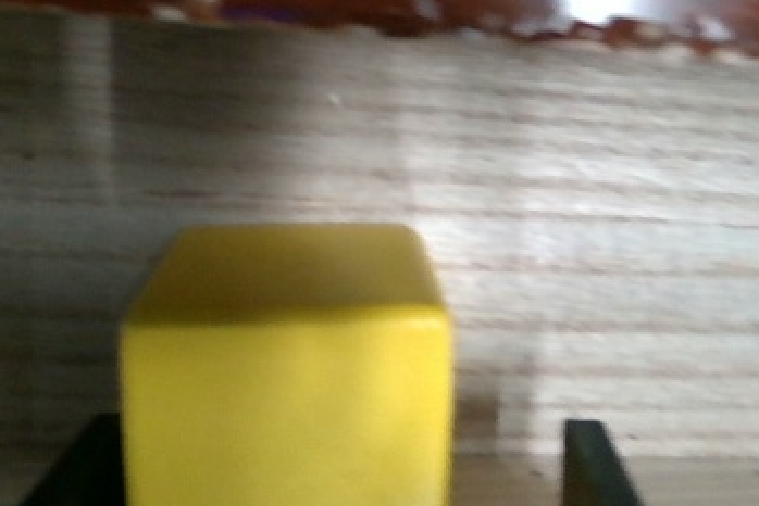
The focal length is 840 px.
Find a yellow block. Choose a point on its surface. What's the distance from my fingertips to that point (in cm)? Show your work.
Where the fingertips would meet: pixel (356, 450), depth ≈ 16.4 cm
Yellow block: pixel (283, 346), depth ≈ 12.2 cm
Forward = object depth - fingertip depth = 12.2 - 16.4 = -4.2 cm
Right of the fingertips ≈ -0.8 cm
Down from the fingertips ≈ -3.0 cm
Total distance = √(forward² + right² + down²) = √((-4.2)² + (-0.8)² + (-3.0)²) = 5.2 cm
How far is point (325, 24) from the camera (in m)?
0.080
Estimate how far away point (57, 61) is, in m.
0.162
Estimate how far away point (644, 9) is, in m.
0.083
